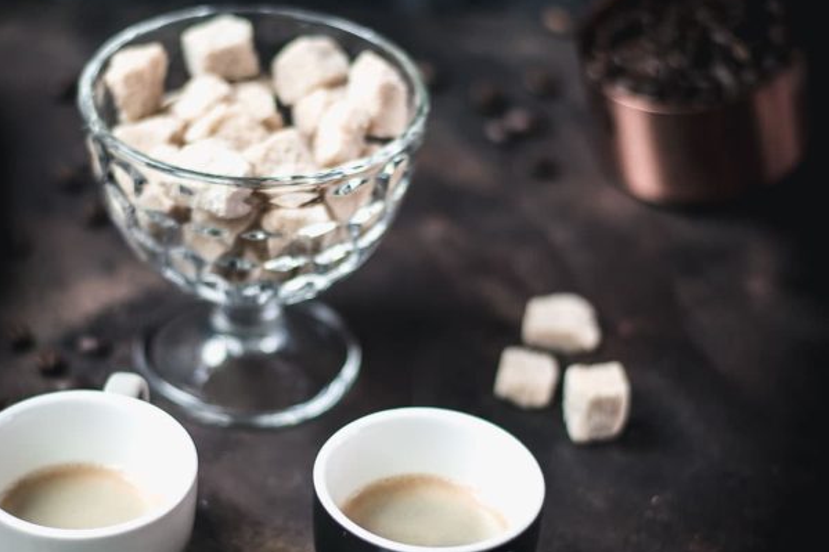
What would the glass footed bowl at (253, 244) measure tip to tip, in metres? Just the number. 0.132
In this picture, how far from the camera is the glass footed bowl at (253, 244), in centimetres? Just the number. 66.7
